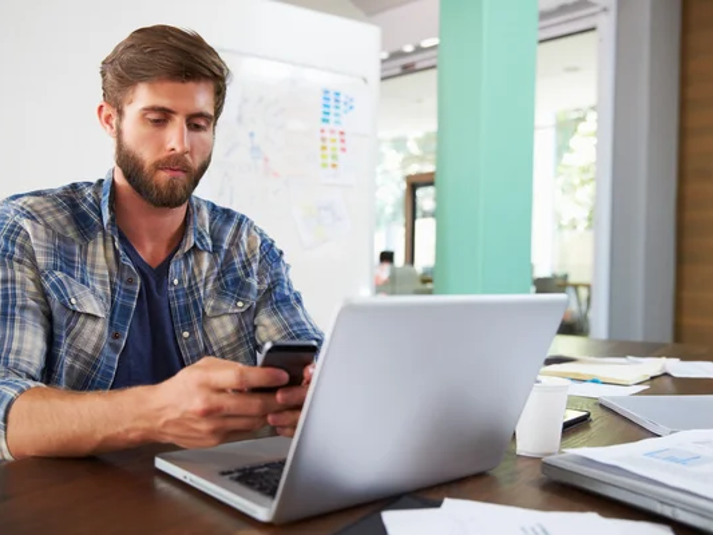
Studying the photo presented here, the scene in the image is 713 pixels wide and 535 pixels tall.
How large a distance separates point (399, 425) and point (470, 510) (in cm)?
10

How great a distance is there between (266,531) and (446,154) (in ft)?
8.79

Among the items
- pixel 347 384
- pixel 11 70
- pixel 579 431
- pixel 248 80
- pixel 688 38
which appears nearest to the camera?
pixel 347 384

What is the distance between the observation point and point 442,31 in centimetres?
320

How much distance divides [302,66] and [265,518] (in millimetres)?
2436

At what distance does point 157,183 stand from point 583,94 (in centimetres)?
646

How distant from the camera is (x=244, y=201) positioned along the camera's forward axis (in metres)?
2.68

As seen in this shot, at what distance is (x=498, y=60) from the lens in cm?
305

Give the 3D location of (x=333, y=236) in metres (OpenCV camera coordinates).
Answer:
(-0.09, -0.13, 2.94)

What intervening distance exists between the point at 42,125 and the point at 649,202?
3139 mm

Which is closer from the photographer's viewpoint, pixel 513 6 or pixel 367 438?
pixel 367 438

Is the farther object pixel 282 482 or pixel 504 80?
pixel 504 80

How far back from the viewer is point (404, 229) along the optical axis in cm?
948

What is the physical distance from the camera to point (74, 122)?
7.47 ft

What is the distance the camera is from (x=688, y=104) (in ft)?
13.6

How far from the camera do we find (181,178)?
53.7 inches

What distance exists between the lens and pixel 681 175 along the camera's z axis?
420 cm

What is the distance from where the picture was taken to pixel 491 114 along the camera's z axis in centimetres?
304

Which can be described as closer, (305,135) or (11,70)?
(11,70)

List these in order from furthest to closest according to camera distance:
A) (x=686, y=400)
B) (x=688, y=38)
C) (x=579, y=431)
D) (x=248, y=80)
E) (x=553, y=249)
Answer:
1. (x=553, y=249)
2. (x=688, y=38)
3. (x=248, y=80)
4. (x=686, y=400)
5. (x=579, y=431)

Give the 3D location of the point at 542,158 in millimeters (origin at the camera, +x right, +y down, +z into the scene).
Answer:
(1943, -1139, 7501)

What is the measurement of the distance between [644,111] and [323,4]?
1925 mm

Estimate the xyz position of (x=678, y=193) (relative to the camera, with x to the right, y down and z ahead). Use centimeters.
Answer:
(189, -44, 422)
